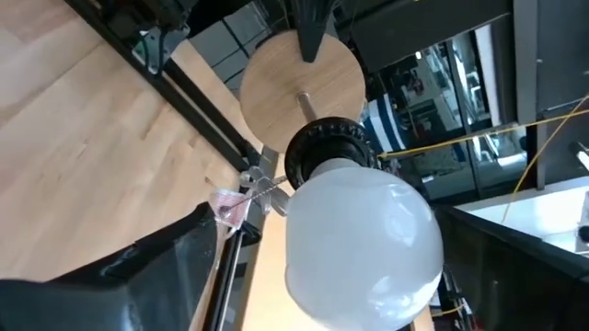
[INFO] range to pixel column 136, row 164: 46 centimetres
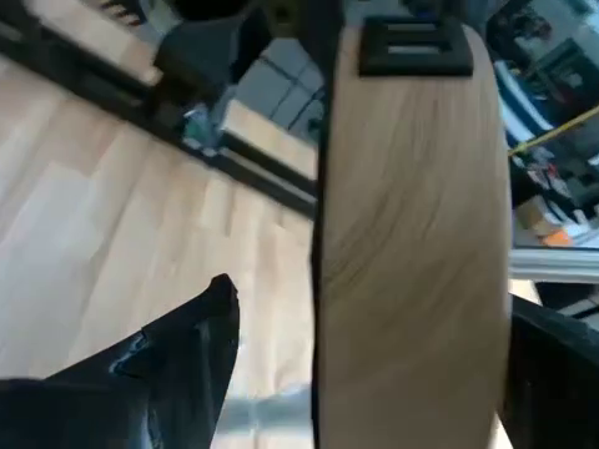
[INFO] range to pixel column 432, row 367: 7 centimetres
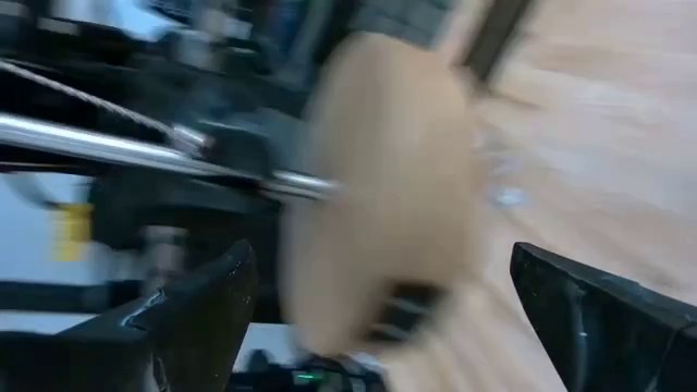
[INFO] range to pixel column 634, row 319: 6 centimetres
